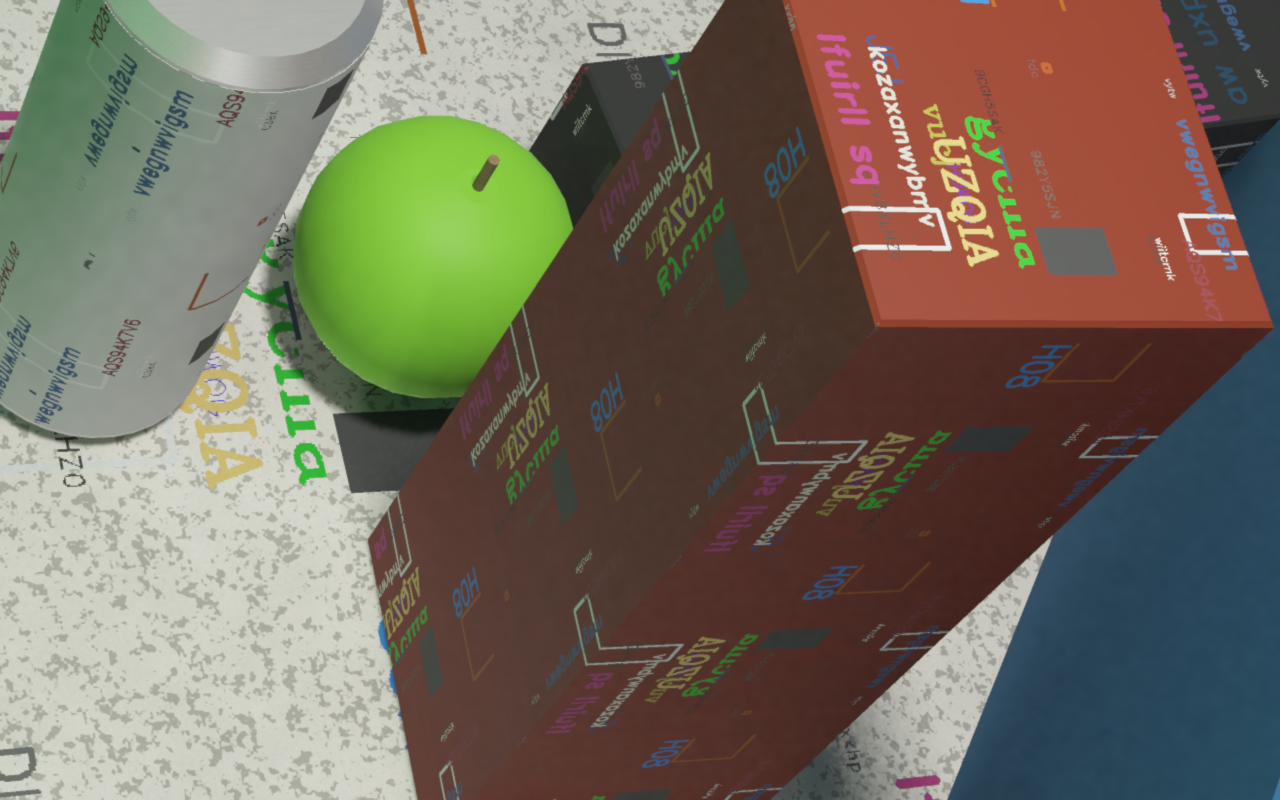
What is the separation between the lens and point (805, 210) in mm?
450

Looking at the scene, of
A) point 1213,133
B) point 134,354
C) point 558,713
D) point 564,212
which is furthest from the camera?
point 1213,133

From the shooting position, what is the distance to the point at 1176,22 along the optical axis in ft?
2.392

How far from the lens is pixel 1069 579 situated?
659 millimetres

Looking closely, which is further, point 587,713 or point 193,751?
point 193,751

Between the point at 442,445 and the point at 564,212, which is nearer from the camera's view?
the point at 442,445

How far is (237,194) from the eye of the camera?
539 millimetres

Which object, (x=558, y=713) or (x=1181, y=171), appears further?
(x=558, y=713)

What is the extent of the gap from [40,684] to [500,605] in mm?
95

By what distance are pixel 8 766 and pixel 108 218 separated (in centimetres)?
11.0

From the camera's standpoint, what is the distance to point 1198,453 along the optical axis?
620 mm

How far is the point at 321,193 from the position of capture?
0.619 metres

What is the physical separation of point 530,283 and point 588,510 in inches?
4.03

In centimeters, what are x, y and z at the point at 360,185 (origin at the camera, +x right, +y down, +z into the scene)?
(-5.7, -4.4, 61.2)

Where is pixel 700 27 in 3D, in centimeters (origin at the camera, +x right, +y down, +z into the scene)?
(1.5, -9.2, 73.4)

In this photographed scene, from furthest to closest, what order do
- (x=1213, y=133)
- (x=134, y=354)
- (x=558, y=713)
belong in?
(x=1213, y=133) > (x=134, y=354) > (x=558, y=713)

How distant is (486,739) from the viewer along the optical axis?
0.567 metres

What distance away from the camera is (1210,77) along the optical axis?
0.724 meters

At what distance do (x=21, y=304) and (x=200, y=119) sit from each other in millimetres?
81

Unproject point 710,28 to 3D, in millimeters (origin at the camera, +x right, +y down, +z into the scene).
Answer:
(11, -60, 478)

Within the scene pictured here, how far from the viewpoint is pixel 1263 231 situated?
67.5cm

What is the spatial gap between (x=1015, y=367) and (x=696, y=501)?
2.40 inches

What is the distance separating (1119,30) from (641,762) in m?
0.179
